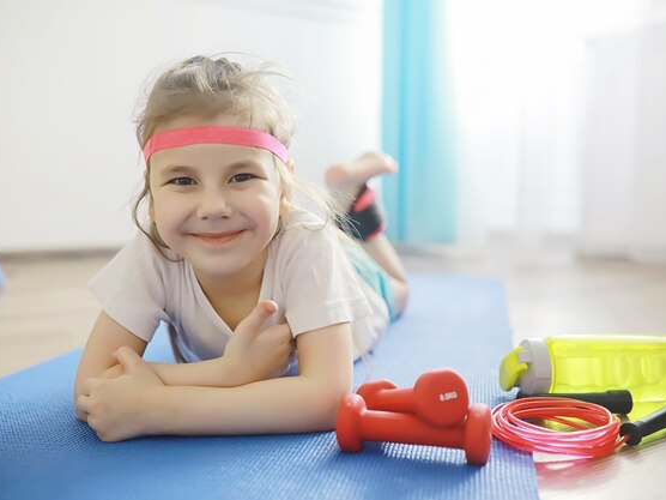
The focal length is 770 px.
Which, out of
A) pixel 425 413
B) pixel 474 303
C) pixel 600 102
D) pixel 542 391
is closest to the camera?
pixel 425 413

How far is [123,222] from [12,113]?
50cm

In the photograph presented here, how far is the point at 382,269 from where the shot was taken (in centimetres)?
163

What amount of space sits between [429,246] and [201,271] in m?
1.97

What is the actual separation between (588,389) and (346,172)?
27.0 inches

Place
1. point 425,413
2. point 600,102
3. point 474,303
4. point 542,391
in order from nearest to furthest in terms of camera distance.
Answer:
point 425,413
point 542,391
point 474,303
point 600,102

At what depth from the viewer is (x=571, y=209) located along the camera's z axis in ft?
8.76

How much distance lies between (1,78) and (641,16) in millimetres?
1987

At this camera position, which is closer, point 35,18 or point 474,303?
point 474,303

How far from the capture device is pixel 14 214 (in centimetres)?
251

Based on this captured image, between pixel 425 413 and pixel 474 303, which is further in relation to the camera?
pixel 474 303

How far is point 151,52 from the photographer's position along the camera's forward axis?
2590 millimetres

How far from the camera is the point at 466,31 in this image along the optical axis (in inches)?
103

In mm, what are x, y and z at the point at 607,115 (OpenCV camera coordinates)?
(876, -427, 2421)

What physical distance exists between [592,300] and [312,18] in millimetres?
1549

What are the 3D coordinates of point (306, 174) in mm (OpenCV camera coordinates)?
(-98, -276, 2801)

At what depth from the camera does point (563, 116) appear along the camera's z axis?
259 centimetres

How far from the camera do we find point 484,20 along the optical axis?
2.58 metres

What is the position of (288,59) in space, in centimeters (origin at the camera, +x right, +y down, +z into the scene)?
(-16, -69, 277)

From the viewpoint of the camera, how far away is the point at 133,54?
8.44 ft

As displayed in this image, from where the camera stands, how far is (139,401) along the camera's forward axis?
2.81 feet

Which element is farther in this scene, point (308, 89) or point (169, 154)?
point (308, 89)

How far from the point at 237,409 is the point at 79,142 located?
6.30 ft
